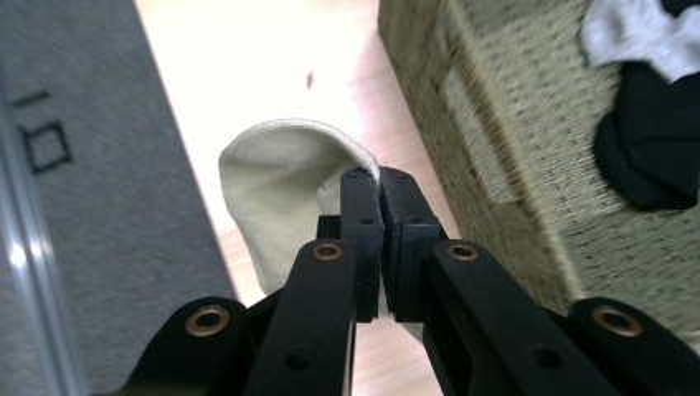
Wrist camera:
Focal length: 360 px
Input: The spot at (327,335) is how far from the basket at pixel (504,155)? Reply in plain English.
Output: The estimated distance from the spot at (327,335) to the basket at pixel (504,155) is 146 mm.
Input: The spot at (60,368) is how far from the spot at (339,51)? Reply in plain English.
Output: The estimated distance from the spot at (60,368) to the spot at (339,51) is 1032 mm.
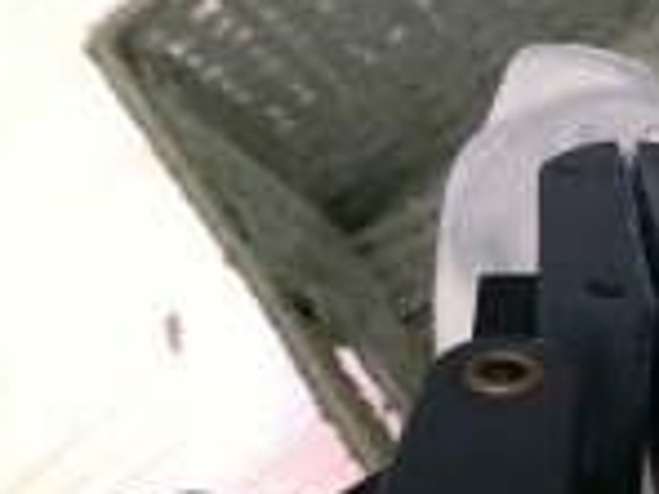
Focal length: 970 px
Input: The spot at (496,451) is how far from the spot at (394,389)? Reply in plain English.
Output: The estimated distance from the spot at (496,451) to the spot at (394,389) is 200 mm.
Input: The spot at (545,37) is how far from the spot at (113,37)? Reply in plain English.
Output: The estimated distance from the spot at (545,37) to the spot at (113,37) is 147 mm.
